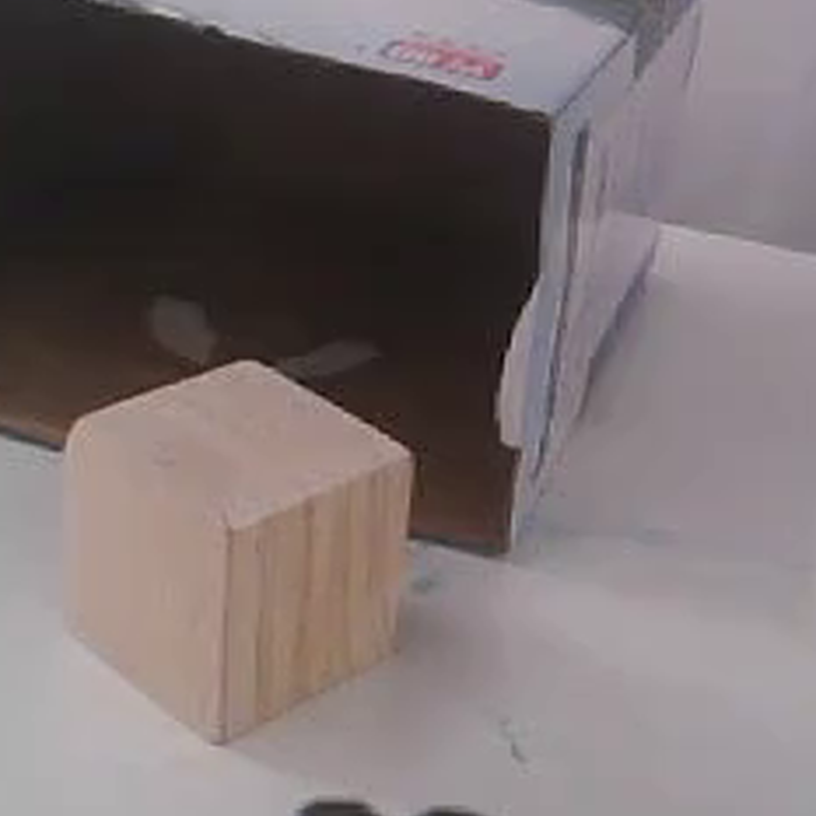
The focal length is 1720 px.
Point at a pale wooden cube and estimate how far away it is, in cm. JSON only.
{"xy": [236, 541], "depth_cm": 37.9}
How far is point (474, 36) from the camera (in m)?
0.47
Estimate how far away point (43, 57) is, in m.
0.60
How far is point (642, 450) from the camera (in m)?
0.55
